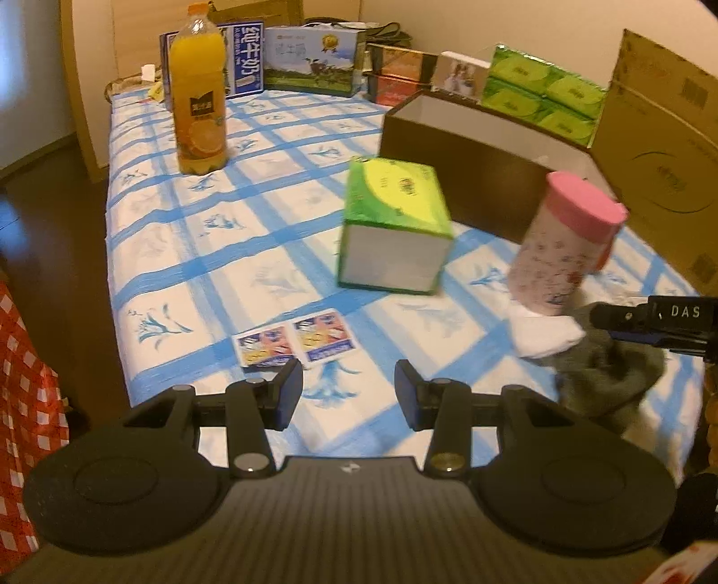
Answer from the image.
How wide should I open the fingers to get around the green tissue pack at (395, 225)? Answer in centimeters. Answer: 9.6 cm
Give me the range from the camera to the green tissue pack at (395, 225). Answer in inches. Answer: 10.8 in
